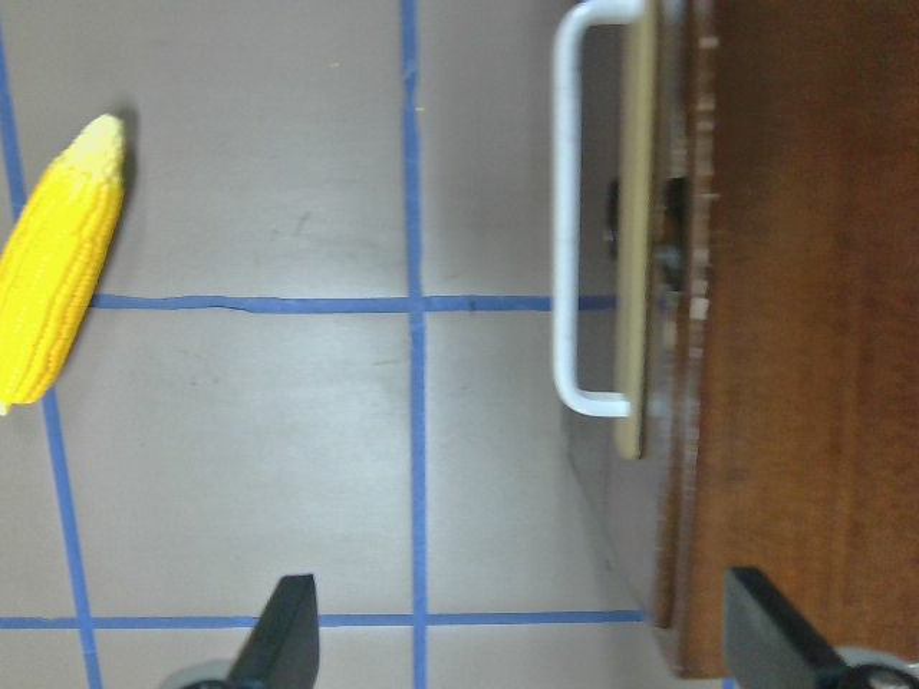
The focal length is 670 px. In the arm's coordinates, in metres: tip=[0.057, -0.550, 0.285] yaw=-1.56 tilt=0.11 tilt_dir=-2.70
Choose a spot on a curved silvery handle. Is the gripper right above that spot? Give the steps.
Curved silvery handle: at (618, 405)
Where the gripper would land: (464, 341)
Offset right in the picture ~ 0.059 m
Offset up in the picture ~ 0.004 m
Picture right, in the arm's axes = (cos(yaw), sin(yaw)) = (cos(-1.56), sin(-1.56)) = (0.011, -1.000)
Picture up, in the arm's axes = (-sin(yaw), cos(yaw)) = (1.000, 0.011)
Move = offset right * picture right + offset up * picture up = 0.059 * (0.011, -1.000) + 0.004 * (1.000, 0.011) = (0.005, -0.059) m
New position = tip + move = (0.057, -0.550) + (0.005, -0.059) = (0.062, -0.609) m
Length of the move = sqrt(0.005**2 + (-0.059)**2) = 0.059 m
Lined up (within 0.02 m)? 0.059 >= 0.02, so no
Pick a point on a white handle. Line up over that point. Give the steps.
White handle: at (572, 36)
Where the gripper would land: (464, 341)
Offset right in the picture ~ 0.045 m
Offset up in the picture ~ 0.160 m
Picture right, in the arm's axes = (cos(yaw), sin(yaw)) = (cos(-1.56), sin(-1.56)) = (0.011, -1.000)
Picture up, in the arm's axes = (-sin(yaw), cos(yaw)) = (1.000, 0.011)
Move = offset right * picture right + offset up * picture up = 0.045 * (0.011, -1.000) + 0.160 * (1.000, 0.011) = (0.160, -0.043) m
New position = tip + move = (0.057, -0.550) + (0.160, -0.043) = (0.217, -0.593) m
Length of the move = sqrt(0.160**2 + (-0.043)**2) = 0.166 m
Already lined up (within 0.02 m)? 0.166 >= 0.02, so no
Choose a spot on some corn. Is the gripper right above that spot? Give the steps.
Corn: at (55, 250)
Where the gripper would land: (464, 341)
Offset right in the picture ~ -0.235 m
Offset up in the picture ~ 0.071 m
Picture right, in the arm's axes = (cos(yaw), sin(yaw)) = (cos(-1.56), sin(-1.56)) = (0.011, -1.000)
Picture up, in the arm's axes = (-sin(yaw), cos(yaw)) = (1.000, 0.011)
Move = offset right * picture right + offset up * picture up = -0.235 * (0.011, -1.000) + 0.071 * (1.000, 0.011) = (0.068, 0.236) m
New position = tip + move = (0.057, -0.550) + (0.068, 0.236) = (0.125, -0.314) m
Length of the move = sqrt(0.068**2 + 0.236**2) = 0.246 m
Lined up (within 0.02 m)? 0.246 >= 0.02, so no
